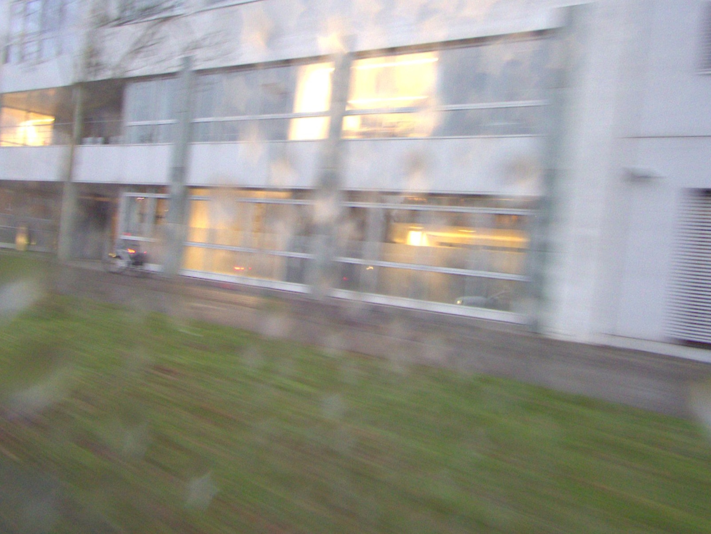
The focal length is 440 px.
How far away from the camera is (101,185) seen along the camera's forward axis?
15.6 meters

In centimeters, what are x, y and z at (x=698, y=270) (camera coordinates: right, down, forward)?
(667, 8, 887)

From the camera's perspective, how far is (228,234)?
13.3 metres

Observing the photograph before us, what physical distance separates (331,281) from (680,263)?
24.9 ft

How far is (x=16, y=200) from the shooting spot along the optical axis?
23.8 metres

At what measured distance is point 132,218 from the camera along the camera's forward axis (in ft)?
50.2

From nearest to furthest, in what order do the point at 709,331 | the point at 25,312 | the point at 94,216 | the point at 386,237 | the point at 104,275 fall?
the point at 25,312 → the point at 709,331 → the point at 104,275 → the point at 386,237 → the point at 94,216

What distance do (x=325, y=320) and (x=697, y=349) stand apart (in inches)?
280

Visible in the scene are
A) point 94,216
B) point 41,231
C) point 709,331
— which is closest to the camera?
point 709,331

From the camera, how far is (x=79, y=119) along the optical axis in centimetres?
619

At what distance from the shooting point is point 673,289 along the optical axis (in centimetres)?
882

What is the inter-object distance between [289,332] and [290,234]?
251 inches

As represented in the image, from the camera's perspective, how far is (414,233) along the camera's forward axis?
66.1 feet

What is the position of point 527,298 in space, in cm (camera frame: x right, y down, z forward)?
(373, 67, 971)

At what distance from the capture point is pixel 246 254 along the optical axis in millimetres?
13042

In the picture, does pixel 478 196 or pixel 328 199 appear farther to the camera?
pixel 328 199

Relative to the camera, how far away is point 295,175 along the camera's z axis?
1225 cm

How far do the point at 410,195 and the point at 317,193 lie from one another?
2487 millimetres

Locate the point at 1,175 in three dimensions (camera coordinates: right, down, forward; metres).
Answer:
(-14.64, -3.61, 17.56)

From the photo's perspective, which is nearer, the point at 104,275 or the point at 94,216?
the point at 104,275

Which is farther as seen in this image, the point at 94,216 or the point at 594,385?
the point at 94,216

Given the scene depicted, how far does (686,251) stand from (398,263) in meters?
5.88

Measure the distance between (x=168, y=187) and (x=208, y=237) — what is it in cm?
243
